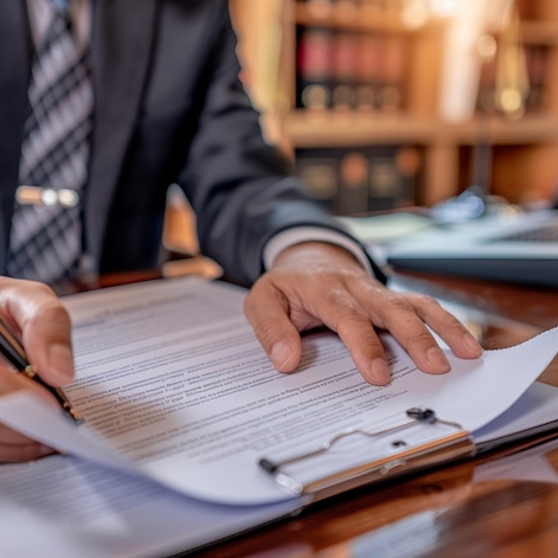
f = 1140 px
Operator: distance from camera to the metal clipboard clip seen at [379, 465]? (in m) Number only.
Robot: 0.542
